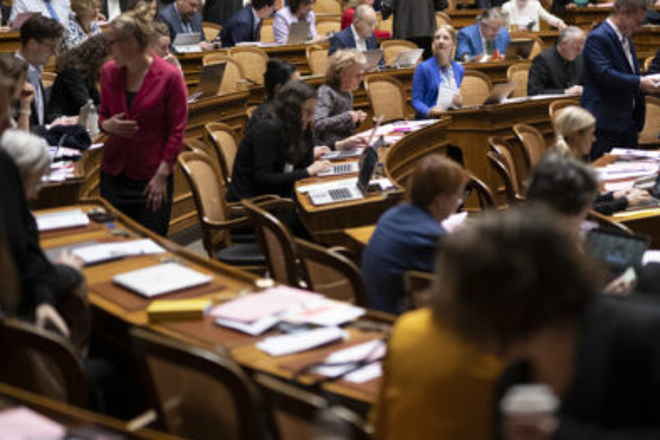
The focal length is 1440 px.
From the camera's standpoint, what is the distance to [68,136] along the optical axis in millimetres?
8418

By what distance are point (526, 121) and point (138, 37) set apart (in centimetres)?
446

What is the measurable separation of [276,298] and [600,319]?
2789 millimetres

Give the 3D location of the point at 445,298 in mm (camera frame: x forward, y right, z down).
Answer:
(2663, 214, 144)

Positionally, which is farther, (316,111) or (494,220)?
(316,111)

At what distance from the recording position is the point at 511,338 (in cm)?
263

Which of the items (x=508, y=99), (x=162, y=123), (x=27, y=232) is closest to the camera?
(x=27, y=232)

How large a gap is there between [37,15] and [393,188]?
225 centimetres

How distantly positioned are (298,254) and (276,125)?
1.84 metres

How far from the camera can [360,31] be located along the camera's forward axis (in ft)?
38.2

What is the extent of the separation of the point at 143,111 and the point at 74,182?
65cm

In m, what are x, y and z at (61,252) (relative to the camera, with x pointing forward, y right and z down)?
(5.78, -1.05, 0.13)

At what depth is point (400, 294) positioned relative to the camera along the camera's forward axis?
5.66 m

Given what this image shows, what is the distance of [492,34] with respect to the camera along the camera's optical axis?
1291cm

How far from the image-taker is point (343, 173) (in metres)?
8.16

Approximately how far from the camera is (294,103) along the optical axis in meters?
7.82

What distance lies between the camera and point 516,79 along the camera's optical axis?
11.7m

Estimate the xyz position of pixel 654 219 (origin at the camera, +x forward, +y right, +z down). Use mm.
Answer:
(7367, 1673, -2)

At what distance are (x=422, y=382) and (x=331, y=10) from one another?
1344 cm

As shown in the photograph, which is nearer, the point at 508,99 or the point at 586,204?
the point at 586,204

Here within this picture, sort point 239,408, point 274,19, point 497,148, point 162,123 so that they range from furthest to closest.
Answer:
point 274,19 → point 497,148 → point 162,123 → point 239,408

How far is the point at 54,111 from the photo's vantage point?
8.79 meters

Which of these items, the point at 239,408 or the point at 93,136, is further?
the point at 93,136
